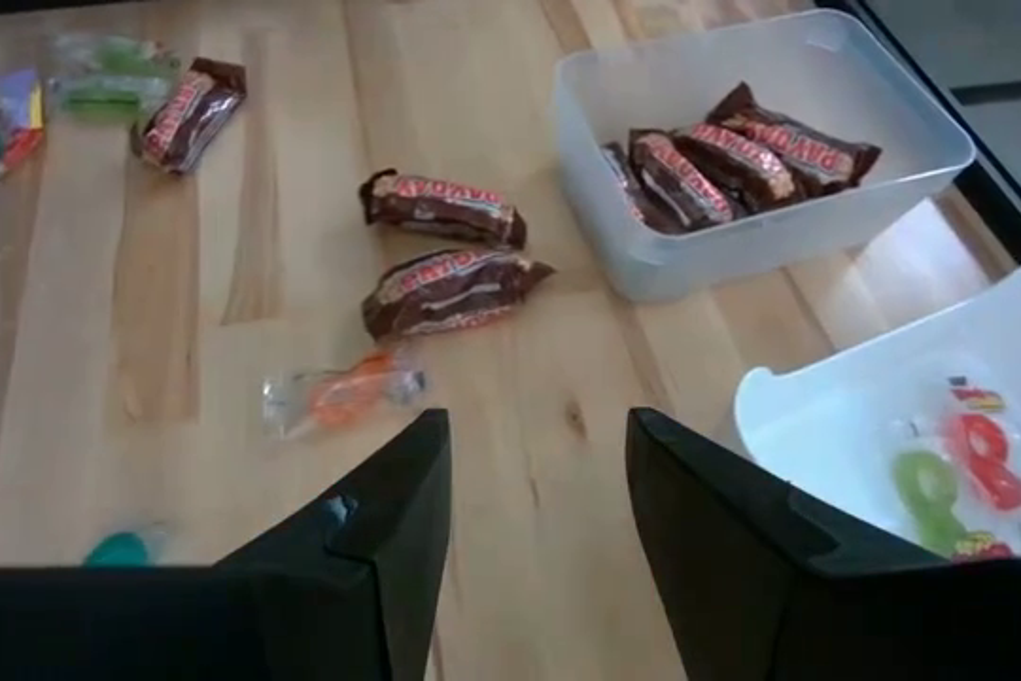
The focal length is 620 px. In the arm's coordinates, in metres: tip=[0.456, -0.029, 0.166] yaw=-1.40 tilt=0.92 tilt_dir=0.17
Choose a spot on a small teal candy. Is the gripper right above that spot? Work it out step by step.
Small teal candy: at (123, 551)
Going straight down, the gripper lands at: (522, 603)
Error right in the picture ≈ -0.164 m
Error up in the picture ≈ 0.016 m
Picture right, in the arm's axes = (cos(yaw), sin(yaw)) = (cos(-1.40), sin(-1.40)) = (0.170, -0.985)
Picture up, in the arm's axes = (-sin(yaw), cos(yaw)) = (0.985, 0.170)
Move = error right · picture right + error up · picture up = -0.164 · (0.170, -0.985) + 0.016 · (0.985, 0.170) = (-0.012, 0.164) m
Target = tip + move = (0.456, -0.029) + (-0.012, 0.164) = (0.444, 0.135) m
Distance to move = √((-0.012)² + 0.164²) = 0.164 m
Lined up (within 0.02 m)? 0.164 ≥ 0.02, so no
